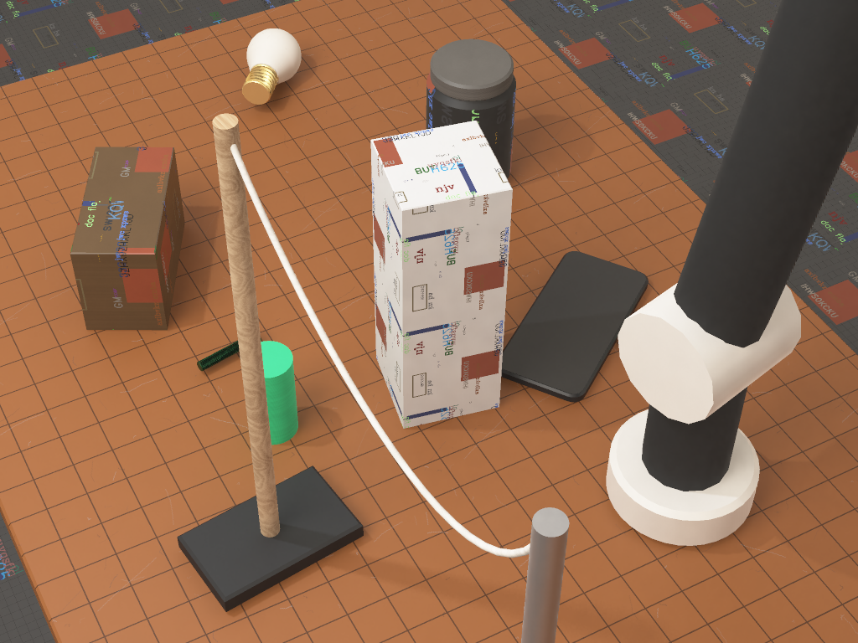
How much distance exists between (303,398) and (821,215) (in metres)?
1.500

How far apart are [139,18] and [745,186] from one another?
213.6 cm

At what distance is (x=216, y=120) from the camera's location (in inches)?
29.81

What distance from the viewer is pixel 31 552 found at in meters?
0.999

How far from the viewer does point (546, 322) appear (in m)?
1.140

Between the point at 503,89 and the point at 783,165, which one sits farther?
the point at 503,89

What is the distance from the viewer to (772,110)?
2.489ft

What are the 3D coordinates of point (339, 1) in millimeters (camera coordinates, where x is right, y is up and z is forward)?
(-85, 305, 1450)

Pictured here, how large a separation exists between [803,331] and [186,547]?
487mm

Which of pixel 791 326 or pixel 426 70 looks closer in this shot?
pixel 791 326

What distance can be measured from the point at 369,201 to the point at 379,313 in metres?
0.196

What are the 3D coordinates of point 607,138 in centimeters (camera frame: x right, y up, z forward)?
(15.3, 15.7, 130.7)

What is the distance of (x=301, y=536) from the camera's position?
992 millimetres

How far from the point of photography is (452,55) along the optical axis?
1200 mm

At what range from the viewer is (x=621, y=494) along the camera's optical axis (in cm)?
100.6

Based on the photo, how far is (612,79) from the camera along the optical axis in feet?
8.680

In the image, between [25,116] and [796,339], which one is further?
[25,116]
